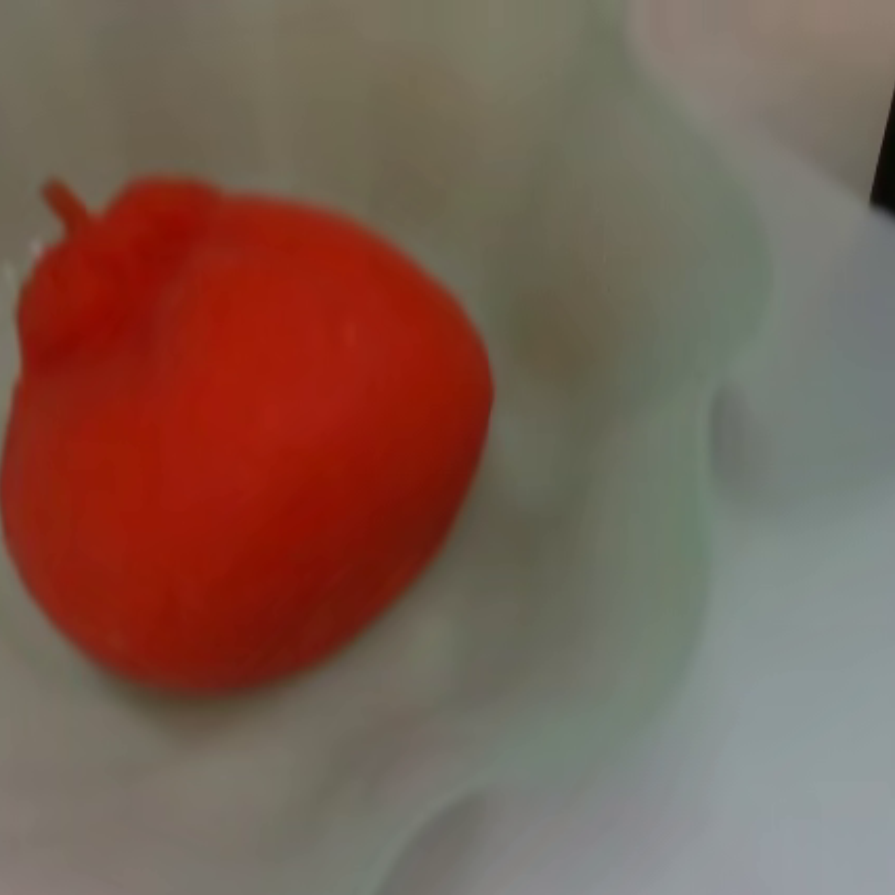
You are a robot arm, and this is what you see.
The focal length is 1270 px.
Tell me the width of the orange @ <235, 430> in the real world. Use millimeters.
roughly 77 mm

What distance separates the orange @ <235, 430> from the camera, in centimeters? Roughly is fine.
roughly 20 cm

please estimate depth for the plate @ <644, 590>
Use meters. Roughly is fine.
roughly 0.26 m

